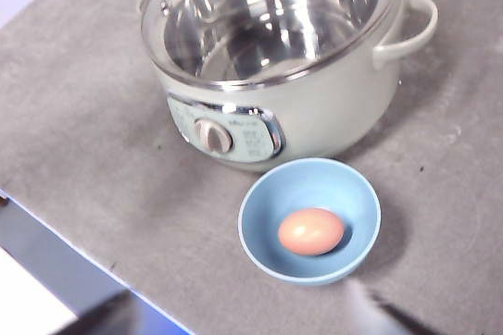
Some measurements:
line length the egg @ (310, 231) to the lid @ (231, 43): 25.1 cm
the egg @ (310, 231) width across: 5.7 cm
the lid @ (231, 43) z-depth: 47.8 cm
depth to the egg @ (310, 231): 36.5 cm
